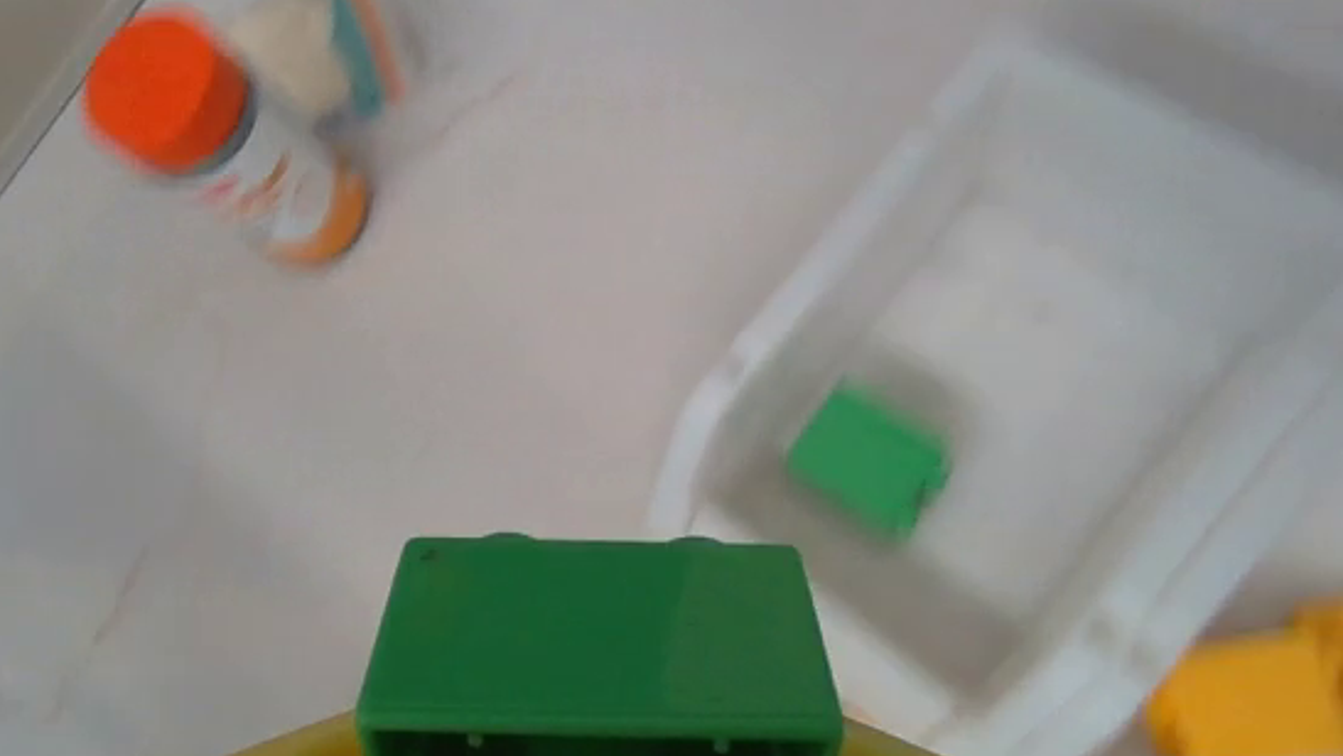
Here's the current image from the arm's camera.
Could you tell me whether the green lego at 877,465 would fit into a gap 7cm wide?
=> Yes.
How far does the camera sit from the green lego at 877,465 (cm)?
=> 29.3cm.
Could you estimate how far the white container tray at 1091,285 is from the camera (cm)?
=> 31.7cm.
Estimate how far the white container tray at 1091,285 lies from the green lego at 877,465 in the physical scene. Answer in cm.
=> 10.0cm.
